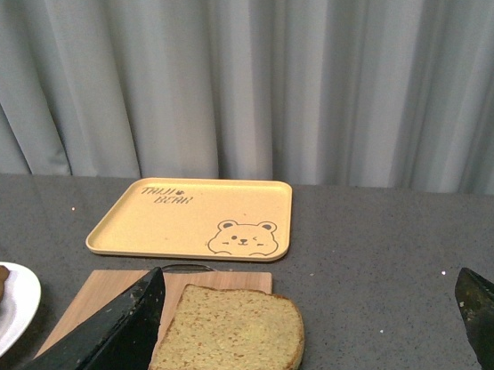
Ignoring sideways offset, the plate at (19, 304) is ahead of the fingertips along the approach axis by twenty-one centimetres.
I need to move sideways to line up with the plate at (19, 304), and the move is thirty-one centimetres to the left.
